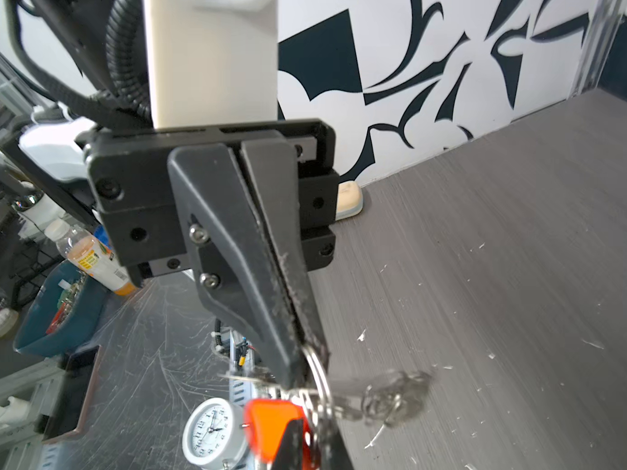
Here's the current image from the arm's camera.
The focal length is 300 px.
If a plate must go to the right of both the bottle at (83,250) and the round clock in the image, which one must it go beside, the bottle at (83,250) or the round clock?
the round clock
Is the sign of range_to(the bottle at (83,250)) minus range_to(the round clock) positive or negative?
positive
If a crop mistakenly cut the bottle at (83,250) out of the photo, which half was removed, right or left?
left
Which would a tape measure from the camera show a bigger reading for, the round clock or the bottle at (83,250)?
the bottle
Turn the image a quarter turn anticlockwise: which of the round clock or the bottle at (83,250) is then nearer the right-hand edge?
the round clock
